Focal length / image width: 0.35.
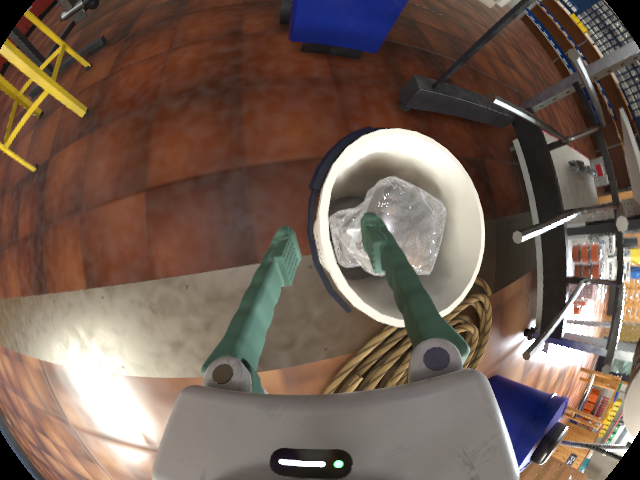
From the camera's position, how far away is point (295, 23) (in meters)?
0.412

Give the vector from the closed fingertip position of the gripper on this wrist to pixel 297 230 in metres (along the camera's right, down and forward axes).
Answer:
(-0.059, -0.021, 0.338)

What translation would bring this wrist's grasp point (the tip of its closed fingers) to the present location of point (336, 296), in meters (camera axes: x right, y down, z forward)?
(0.013, 0.070, 0.092)

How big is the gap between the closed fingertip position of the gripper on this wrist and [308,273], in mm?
347

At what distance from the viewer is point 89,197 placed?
403mm

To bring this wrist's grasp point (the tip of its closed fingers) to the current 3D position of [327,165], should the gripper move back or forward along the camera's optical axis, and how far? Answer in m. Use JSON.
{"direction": "forward", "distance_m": 0.088}

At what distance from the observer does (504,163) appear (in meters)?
0.692

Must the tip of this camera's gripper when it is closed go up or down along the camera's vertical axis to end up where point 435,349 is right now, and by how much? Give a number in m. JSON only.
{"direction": "down", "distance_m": 0.037}

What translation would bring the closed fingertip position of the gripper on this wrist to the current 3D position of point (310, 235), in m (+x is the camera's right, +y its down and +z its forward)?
(-0.019, -0.004, 0.085)

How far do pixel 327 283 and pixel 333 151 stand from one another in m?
0.163

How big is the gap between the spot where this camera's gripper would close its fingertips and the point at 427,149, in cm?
25.0

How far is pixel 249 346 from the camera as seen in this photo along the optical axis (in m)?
0.092

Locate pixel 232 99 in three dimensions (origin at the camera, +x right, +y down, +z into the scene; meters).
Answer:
(-0.241, -0.387, 0.502)

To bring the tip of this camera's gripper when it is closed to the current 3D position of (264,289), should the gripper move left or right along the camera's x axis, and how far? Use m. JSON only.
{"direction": "left", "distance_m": 0.039}

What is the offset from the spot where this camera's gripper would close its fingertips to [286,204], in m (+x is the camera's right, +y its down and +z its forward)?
(-0.085, -0.082, 0.337)

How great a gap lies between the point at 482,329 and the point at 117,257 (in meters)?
1.112

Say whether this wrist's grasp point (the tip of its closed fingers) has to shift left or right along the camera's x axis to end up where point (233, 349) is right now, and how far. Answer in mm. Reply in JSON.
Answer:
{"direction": "left", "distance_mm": 44}

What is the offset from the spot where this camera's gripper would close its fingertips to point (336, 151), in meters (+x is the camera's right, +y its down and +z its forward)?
(0.013, -0.110, 0.091)

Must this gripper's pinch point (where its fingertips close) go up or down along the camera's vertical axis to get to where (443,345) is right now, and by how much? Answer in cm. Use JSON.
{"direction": "down", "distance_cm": 3.7}
